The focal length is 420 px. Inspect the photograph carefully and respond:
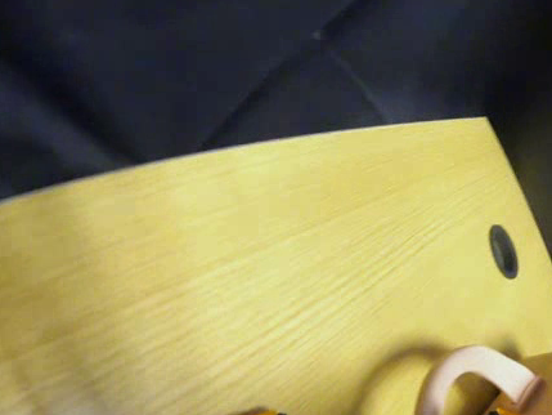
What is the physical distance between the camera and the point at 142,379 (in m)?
0.11

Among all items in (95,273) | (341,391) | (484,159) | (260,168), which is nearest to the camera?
(95,273)

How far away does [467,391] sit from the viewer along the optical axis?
187mm

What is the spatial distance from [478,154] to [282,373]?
1.020 ft

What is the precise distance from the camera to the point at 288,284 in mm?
160

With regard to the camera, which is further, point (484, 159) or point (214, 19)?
point (214, 19)

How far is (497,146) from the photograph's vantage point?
1.312 ft

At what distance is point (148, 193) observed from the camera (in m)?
0.14

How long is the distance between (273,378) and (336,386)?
0.03 meters

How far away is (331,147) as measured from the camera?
211mm

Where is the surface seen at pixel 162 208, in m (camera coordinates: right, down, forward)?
(-0.041, 0.000, 0.141)

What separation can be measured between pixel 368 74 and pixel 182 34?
9.45 inches

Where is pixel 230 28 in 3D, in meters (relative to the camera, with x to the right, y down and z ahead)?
(-0.066, -0.232, 0.435)

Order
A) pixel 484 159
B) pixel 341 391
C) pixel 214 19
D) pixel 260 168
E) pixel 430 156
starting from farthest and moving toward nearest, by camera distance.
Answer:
pixel 214 19, pixel 484 159, pixel 430 156, pixel 260 168, pixel 341 391

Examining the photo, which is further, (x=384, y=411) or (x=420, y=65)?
(x=420, y=65)

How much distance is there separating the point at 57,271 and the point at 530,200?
1.472ft

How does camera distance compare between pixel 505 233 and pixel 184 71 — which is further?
pixel 184 71

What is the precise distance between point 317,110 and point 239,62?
140mm

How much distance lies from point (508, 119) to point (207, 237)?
0.39 m

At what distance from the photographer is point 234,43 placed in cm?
45.3

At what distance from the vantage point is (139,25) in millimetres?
421

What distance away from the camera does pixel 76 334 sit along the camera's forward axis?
0.349 feet

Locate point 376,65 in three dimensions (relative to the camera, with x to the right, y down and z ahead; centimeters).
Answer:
(11.4, -20.5, 47.6)
